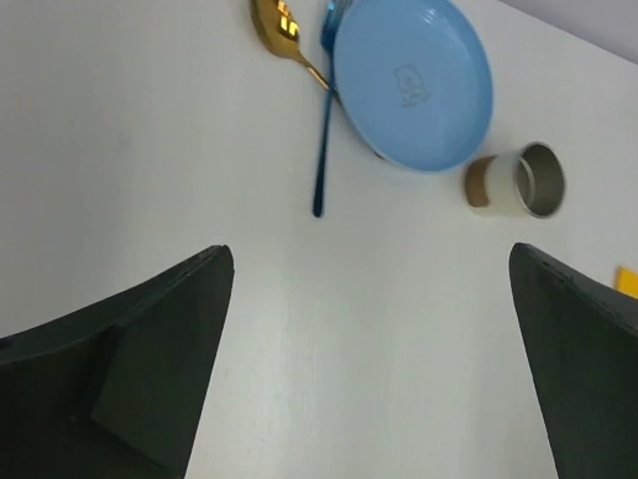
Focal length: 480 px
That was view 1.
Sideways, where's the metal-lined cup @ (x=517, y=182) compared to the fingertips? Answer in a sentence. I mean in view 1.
I'd say 0.160 meters right.
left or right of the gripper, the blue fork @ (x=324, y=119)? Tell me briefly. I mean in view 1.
Hmm, left.
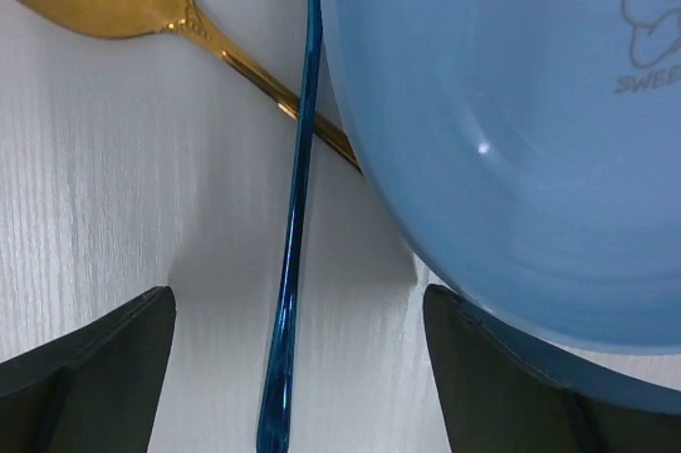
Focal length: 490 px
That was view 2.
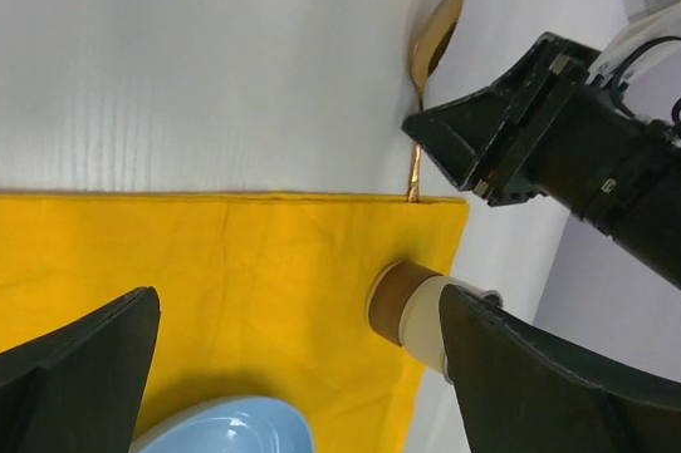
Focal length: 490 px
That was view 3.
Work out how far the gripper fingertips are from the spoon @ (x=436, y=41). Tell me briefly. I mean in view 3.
My estimate: 0.264 meters.
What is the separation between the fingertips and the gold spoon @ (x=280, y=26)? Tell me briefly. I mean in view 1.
About 0.322 meters from the gold spoon @ (x=280, y=26).
